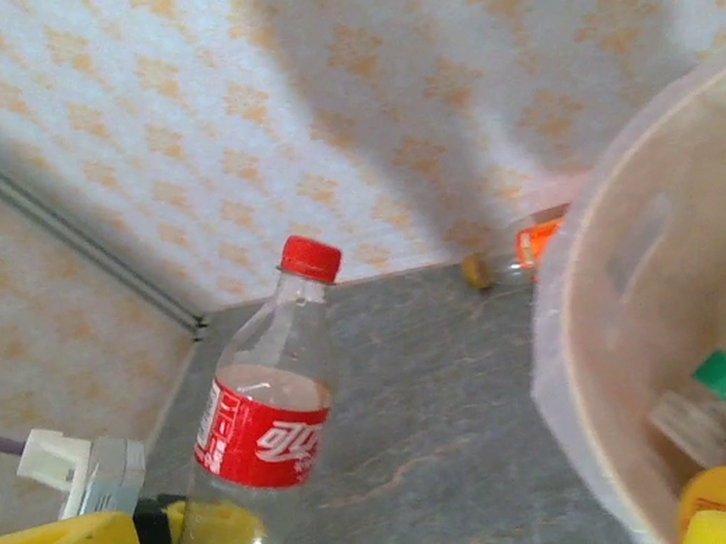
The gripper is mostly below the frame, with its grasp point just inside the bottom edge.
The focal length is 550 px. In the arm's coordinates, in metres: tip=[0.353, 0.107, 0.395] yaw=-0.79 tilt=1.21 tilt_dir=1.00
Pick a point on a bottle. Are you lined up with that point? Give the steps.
Bottle: at (273, 381)
Where the gripper would land if it went straight down: below the image
Error right in the image ~ -0.126 m
Error up in the image ~ 0.125 m
Image right, in the arm's axes = (cos(yaw), sin(yaw)) = (cos(-0.79), sin(-0.79)) = (0.704, -0.710)
Image up, in the arm's axes = (-sin(yaw), cos(yaw)) = (0.710, 0.704)
Move = error right * image right + error up * image up = -0.126 * (0.704, -0.710) + 0.125 * (0.710, 0.704) = (0.000, 0.177) m
Goal = tip + move = (0.353, 0.107) + (0.000, 0.177) = (0.353, 0.284) m
Length of the move = sqrt(0.000**2 + 0.177**2) = 0.177 m
Lined up (within 0.02 m)? 0.177 >= 0.02, so no
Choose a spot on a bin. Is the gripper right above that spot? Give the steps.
Bin: at (715, 168)
Where the gripper would land if it went straight down: below the image
Error right in the image ~ 0.098 m
Error up in the image ~ 0.189 m
Image right, in the arm's axes = (cos(yaw), sin(yaw)) = (cos(-0.79), sin(-0.79)) = (0.704, -0.710)
Image up, in the arm's axes = (-sin(yaw), cos(yaw)) = (0.710, 0.704)
Move = error right * image right + error up * image up = 0.098 * (0.704, -0.710) + 0.189 * (0.710, 0.704) = (0.203, 0.063) m
Goal = tip + move = (0.353, 0.107) + (0.203, 0.063) = (0.556, 0.170) m
Length of the move = sqrt(0.203**2 + 0.063**2) = 0.213 m
Lined up (within 0.02 m)? 0.213 >= 0.02, so no
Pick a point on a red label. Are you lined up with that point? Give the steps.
Red label: at (252, 444)
Where the gripper would land if it went straight down: below the image
Error right in the image ~ -0.145 m
Error up in the image ~ 0.100 m
Image right, in the arm's axes = (cos(yaw), sin(yaw)) = (cos(-0.79), sin(-0.79)) = (0.704, -0.710)
Image up, in the arm's axes = (-sin(yaw), cos(yaw)) = (0.710, 0.704)
Move = error right * image right + error up * image up = -0.145 * (0.704, -0.710) + 0.100 * (0.710, 0.704) = (-0.031, 0.173) m
Goal = tip + move = (0.353, 0.107) + (-0.031, 0.173) = (0.322, 0.280) m
Length of the move = sqrt((-0.031)**2 + 0.173**2) = 0.176 m
Lined up (within 0.02 m)? 0.176 >= 0.02, so no
